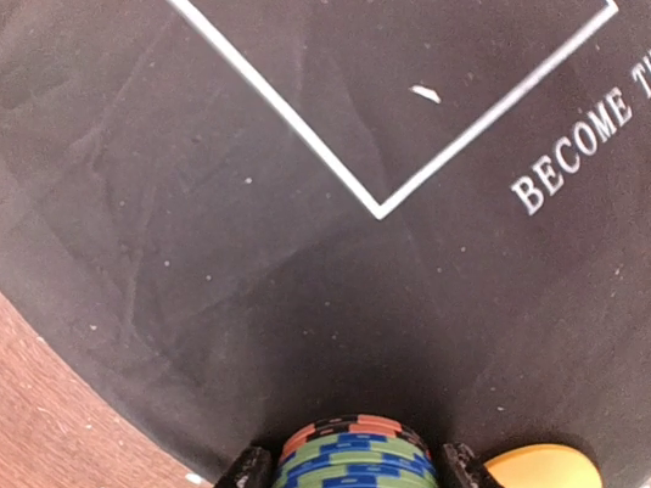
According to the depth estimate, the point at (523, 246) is 3.0 inches from the camera.
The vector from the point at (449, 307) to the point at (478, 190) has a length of 0.9 inches.
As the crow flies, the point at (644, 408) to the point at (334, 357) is 3.8 inches.
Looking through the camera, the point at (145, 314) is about 3.1 inches away.
